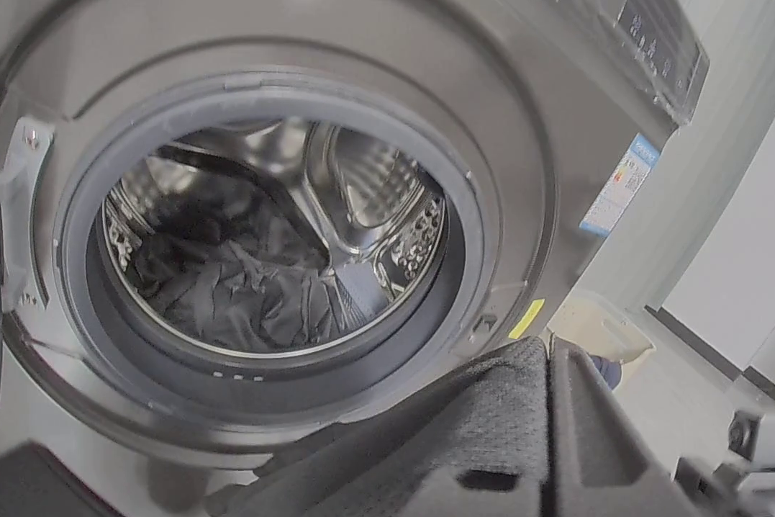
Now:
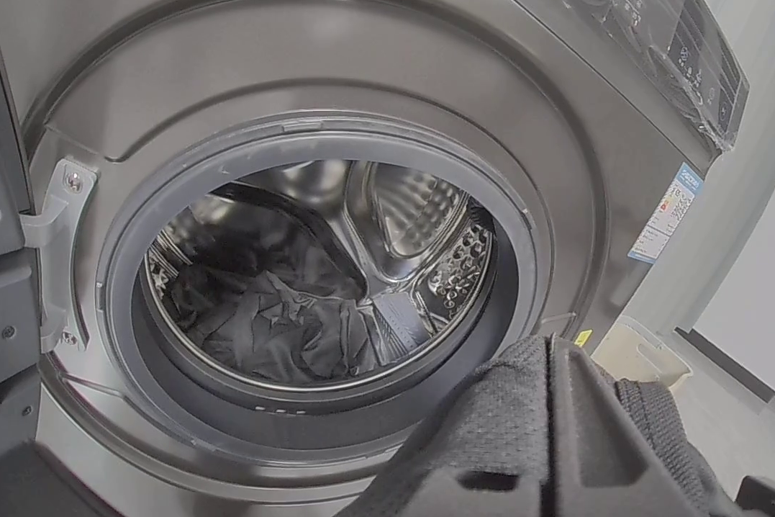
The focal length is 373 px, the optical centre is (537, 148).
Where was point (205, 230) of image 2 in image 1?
[169, 200]
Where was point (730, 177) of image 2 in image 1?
[700, 158]
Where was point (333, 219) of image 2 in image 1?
[295, 188]
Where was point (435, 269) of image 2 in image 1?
[397, 240]
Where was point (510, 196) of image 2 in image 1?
[453, 160]
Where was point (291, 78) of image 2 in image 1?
[235, 36]
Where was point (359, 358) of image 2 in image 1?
[320, 327]
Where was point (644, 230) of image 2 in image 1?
[596, 200]
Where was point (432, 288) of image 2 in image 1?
[394, 259]
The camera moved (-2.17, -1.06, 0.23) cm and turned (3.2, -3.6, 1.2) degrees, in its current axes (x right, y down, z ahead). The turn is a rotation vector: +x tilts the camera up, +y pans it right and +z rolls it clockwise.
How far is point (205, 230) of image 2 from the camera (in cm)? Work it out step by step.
Match in image 1: (169, 200)
Lens distortion: too large to triangulate
Estimated depth ≈ 41.7 cm
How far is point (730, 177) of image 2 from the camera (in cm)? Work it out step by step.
Match in image 1: (700, 158)
Lens distortion: too large to triangulate
Estimated depth ≈ 172.6 cm
